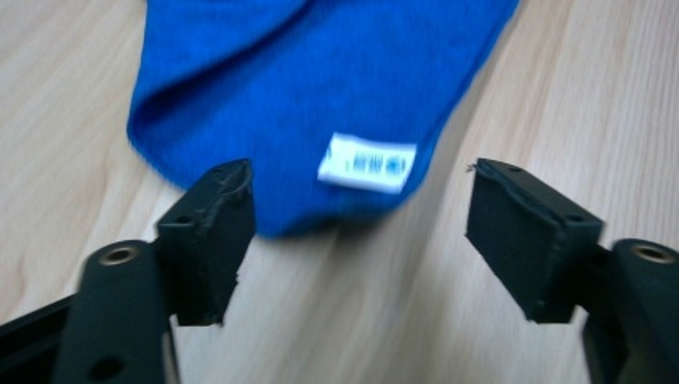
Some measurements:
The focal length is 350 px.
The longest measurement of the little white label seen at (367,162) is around 3.6 centimeters.
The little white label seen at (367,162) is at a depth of 14.6 centimeters.
